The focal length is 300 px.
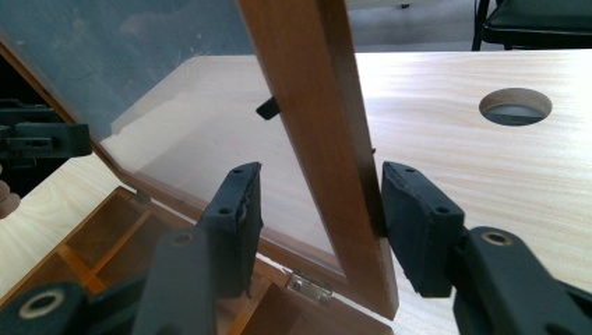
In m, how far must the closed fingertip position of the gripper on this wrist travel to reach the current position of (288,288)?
0.073

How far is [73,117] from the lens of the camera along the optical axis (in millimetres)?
243

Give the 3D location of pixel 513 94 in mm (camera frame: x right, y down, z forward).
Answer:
(191, -65, 263)

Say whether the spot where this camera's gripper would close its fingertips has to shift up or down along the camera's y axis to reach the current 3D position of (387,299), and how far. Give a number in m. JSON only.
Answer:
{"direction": "down", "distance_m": 0.039}

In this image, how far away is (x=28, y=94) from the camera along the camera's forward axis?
677 millimetres

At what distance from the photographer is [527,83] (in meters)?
0.262

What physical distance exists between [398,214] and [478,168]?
0.174m

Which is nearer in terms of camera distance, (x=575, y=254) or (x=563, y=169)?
(x=575, y=254)

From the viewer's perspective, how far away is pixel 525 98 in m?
0.256

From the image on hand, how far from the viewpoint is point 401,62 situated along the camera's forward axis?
1.142 feet

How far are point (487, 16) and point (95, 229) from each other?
992mm

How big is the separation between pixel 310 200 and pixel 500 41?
0.876 metres

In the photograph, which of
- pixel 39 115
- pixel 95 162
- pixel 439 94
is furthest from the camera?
pixel 95 162

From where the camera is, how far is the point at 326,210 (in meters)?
0.091

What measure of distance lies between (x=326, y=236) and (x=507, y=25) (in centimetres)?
86.4

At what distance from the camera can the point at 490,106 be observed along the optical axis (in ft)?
0.888

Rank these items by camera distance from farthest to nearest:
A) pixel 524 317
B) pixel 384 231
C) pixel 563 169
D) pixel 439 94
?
pixel 439 94 → pixel 563 169 → pixel 384 231 → pixel 524 317

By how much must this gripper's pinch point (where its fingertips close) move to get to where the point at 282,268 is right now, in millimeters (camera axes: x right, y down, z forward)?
(-16, 47, 54)

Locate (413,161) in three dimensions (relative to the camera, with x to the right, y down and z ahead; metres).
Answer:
(0.098, -0.006, 0.248)

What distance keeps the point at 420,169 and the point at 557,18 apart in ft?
2.354

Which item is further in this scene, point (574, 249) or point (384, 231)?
point (574, 249)

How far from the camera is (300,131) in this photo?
7.6cm

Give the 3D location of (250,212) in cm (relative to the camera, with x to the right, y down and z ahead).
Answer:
(-1.2, 1.2, 8.1)

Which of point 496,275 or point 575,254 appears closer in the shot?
point 496,275

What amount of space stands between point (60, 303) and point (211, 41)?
6.6 cm

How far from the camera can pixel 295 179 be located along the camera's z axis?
0.093 m

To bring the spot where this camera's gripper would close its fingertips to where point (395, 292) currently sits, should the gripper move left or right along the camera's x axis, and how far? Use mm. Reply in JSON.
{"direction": "right", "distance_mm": 31}
